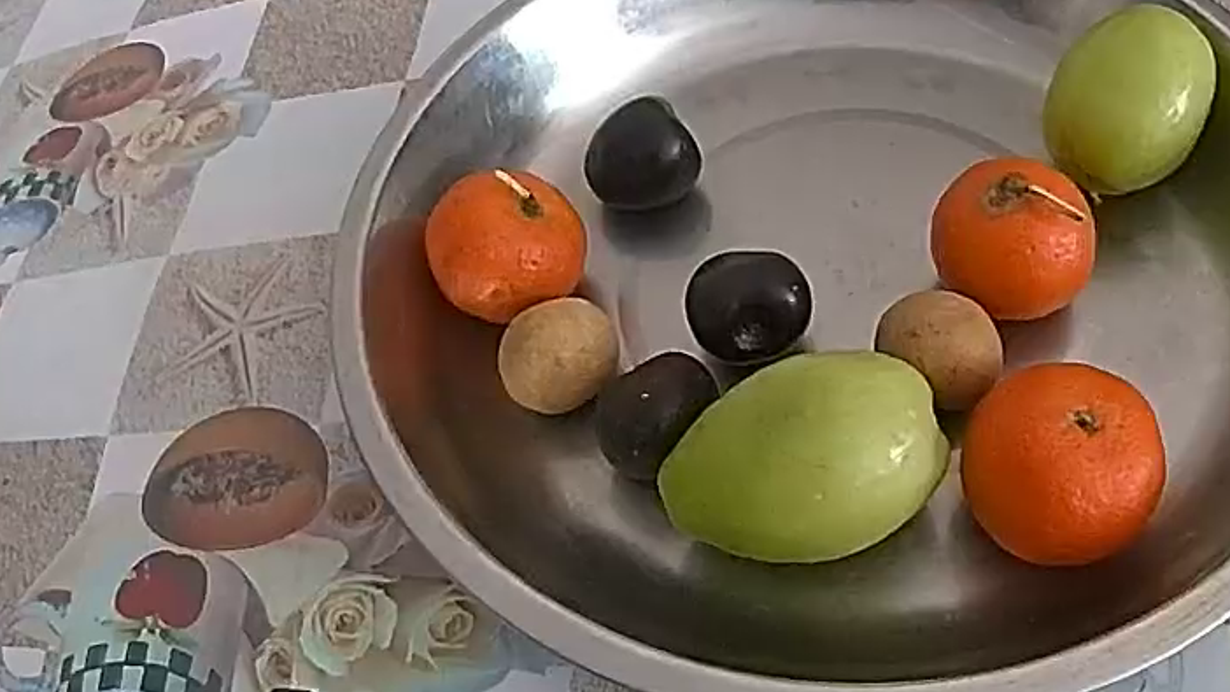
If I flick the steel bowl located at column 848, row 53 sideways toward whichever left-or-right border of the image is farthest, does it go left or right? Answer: Left.
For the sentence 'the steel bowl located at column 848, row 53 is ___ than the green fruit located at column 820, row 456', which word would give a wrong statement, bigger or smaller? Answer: Smaller.
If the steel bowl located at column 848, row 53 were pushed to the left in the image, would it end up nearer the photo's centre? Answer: Yes.
